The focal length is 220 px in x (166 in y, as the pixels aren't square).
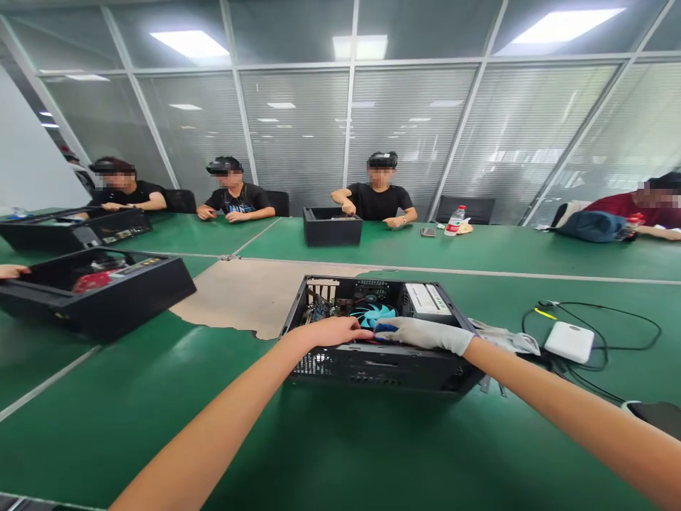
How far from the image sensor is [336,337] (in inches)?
14.55

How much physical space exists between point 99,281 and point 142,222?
88.2 cm

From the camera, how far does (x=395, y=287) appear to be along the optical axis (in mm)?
599

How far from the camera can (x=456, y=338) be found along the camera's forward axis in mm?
351

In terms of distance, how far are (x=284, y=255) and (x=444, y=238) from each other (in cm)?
100.3

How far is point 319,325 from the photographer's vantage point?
0.382 meters

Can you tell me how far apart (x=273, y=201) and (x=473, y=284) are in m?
1.634

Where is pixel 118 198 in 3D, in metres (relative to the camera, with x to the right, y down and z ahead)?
(-1.817, -0.617, 1.733)

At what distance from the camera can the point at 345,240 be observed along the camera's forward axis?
1182 millimetres

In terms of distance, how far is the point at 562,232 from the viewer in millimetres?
1544

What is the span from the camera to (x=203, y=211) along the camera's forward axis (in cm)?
155.8

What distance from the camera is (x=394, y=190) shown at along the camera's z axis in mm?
1648

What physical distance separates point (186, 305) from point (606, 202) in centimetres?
322.3

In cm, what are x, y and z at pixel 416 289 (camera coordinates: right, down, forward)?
(18.4, 11.0, 55.4)

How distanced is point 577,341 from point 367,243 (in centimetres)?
87.6

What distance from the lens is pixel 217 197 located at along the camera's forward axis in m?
1.868

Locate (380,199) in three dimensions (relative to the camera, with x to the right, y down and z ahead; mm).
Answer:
(283, -532, 1651)

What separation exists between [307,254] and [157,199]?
150.1cm
